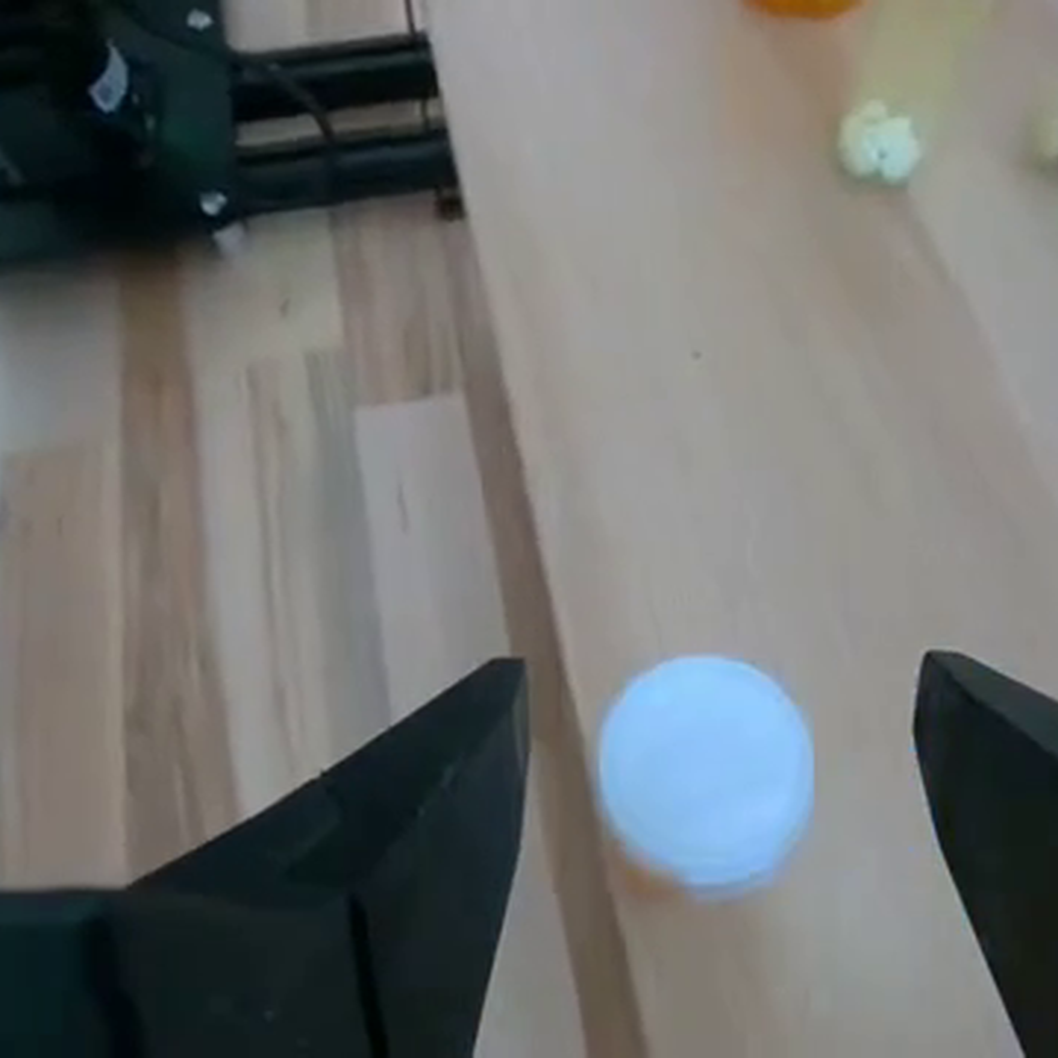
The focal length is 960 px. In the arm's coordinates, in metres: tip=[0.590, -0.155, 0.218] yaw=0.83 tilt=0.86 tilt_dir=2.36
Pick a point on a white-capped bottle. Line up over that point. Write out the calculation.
White-capped bottle: at (706, 771)
Where the gripper would land: (721, 718)
Offset right in the image ≈ -0.002 m
Offset up in the image ≈ -0.006 m
Image right, in the arm's axes = (cos(yaw), sin(yaw)) = (cos(0.83), sin(0.83)) = (0.675, 0.738)
Image up, in the arm's axes = (-sin(yaw), cos(yaw)) = (-0.738, 0.675)
Move = offset right × image right + offset up × image up = -0.002 × (0.675, 0.738) + (-0.006) × (-0.738, 0.675) = (0.003, -0.006) m
Target = tip + move = (0.590, -0.155) + (0.003, -0.006) = (0.593, -0.161) m
Distance to move = √(0.003² + (-0.006)²) = 0.007 m
Lined up to begin with (within 0.02 m)? 0.007 < 0.02, so yes
